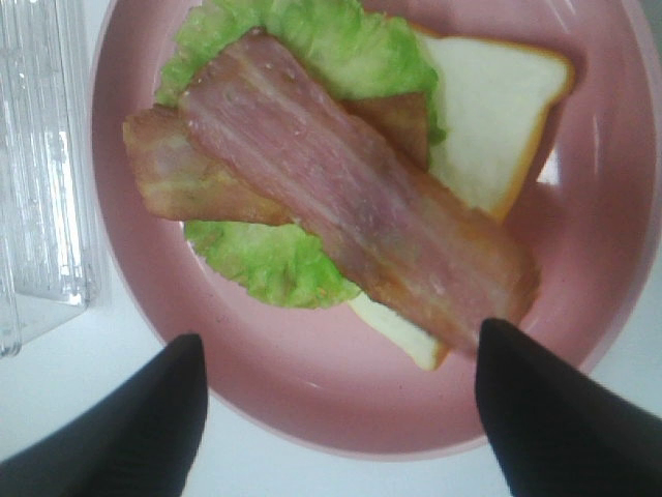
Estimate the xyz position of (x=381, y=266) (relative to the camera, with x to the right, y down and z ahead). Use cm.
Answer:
(1.5, 1.1, 15.5)

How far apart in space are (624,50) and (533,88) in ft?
0.074

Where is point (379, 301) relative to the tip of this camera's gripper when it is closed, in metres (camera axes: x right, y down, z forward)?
(0.015, -0.009, 0.042)

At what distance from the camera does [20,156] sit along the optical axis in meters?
0.280

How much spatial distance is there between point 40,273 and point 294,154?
0.201 metres

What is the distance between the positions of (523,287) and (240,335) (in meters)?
0.122

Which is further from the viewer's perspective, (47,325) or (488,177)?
(47,325)

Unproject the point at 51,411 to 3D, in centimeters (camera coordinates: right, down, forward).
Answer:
(-17.3, 11.2, 32.2)

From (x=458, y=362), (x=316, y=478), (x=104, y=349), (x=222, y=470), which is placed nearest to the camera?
(x=458, y=362)

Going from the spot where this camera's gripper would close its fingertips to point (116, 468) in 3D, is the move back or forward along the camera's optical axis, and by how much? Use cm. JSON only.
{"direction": "back", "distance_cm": 4.7}

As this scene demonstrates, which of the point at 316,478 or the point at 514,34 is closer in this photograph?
the point at 514,34

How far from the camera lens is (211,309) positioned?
22.1 cm

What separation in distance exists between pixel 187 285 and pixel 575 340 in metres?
0.151

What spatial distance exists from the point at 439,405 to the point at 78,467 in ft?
0.445

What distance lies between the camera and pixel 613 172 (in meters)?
0.140

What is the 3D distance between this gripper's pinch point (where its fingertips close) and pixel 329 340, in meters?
0.085

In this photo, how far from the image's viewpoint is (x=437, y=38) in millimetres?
147

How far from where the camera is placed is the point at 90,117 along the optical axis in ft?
0.684

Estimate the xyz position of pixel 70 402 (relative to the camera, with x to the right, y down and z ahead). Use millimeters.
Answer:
(-154, 102, 309)

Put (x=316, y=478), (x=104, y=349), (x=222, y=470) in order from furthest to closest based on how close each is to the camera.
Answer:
(x=104, y=349) → (x=222, y=470) → (x=316, y=478)

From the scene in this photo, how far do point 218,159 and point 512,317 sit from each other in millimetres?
109

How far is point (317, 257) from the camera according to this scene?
176 millimetres

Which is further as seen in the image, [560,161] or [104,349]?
[104,349]

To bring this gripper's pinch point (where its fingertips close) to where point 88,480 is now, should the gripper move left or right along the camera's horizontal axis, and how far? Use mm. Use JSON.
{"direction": "left", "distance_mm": 31}

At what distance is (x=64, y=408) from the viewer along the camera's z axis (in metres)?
0.314

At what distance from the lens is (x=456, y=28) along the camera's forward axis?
0.529ft

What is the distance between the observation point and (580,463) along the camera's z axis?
75 mm
